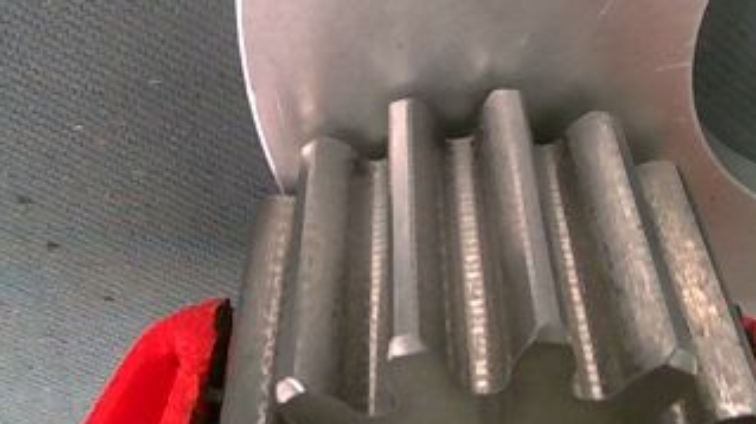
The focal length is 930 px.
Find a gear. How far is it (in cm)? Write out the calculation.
Pixel: (498, 406)
Edge pixels: (228, 365), (754, 365)
Size in pixels = 754 − 228 = 526 px
Physical size ≈ 4.3 cm
Depth = focal length × physical size / size in pixels = 930 × 4.3 / 526 = 7.6 cm
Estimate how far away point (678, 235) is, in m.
0.081
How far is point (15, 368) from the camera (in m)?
0.129
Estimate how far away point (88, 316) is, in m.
0.122
